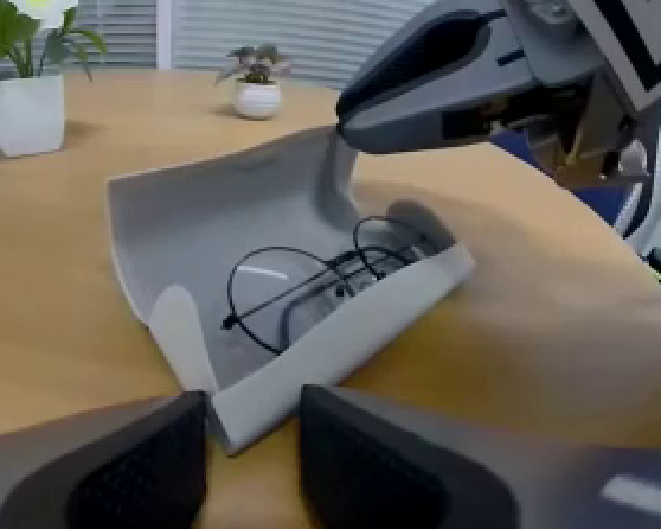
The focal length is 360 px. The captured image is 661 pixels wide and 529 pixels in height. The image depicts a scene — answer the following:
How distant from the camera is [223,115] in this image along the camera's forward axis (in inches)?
15.90

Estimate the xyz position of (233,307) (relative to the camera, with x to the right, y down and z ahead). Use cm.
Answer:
(-4.0, 1.8, 14.4)

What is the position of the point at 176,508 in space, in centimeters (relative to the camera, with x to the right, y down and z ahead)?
(-3.7, 6.6, 8.0)

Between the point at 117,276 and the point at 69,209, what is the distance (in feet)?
0.257

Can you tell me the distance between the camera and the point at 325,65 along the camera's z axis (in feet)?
2.526

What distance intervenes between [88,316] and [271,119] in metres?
0.353

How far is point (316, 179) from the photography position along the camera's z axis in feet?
0.652

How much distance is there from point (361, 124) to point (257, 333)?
4.59 inches

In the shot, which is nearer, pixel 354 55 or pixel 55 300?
pixel 55 300

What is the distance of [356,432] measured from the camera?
85mm

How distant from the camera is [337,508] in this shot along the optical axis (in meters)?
0.090

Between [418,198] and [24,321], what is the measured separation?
0.280 m

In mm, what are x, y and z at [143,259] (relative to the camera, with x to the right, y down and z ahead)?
(-83, -1, 145)

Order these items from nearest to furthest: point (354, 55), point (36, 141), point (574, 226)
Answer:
point (36, 141), point (574, 226), point (354, 55)

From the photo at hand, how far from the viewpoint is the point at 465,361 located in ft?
0.521

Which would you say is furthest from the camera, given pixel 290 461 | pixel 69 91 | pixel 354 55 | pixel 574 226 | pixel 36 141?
pixel 354 55

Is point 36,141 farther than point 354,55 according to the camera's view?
No

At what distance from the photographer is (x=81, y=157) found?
242 millimetres

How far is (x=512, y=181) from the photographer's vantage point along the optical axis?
394mm

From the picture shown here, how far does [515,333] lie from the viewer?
181 millimetres

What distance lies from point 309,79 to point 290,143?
0.708 metres

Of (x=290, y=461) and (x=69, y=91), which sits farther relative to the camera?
(x=69, y=91)

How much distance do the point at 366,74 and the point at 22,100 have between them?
0.845 ft
